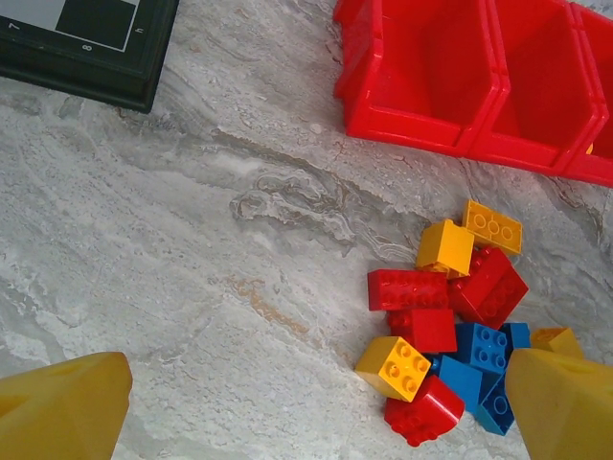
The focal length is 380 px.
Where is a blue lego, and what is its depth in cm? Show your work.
Location: (482, 345)
Endpoints: (476, 367), (484, 327)
Apparent span = sqrt((484 - 476)^2 + (367 - 327)^2) = 41 px
True span: about 3.1 cm
Distance from the camera = focal length * true span / apparent span = 380 * 3.1 / 41 = 28.7 cm
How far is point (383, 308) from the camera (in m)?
0.29
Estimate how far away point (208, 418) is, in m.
0.24
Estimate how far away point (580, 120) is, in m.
0.36
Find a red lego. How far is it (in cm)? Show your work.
Location: (435, 411)
Endpoints: (392, 429), (455, 394)
Apparent span = sqrt((455 - 392)^2 + (429 - 394)^2) = 72 px
True span: about 5.1 cm
Distance from the camera = focal length * true span / apparent span = 380 * 5.1 / 72 = 26.9 cm
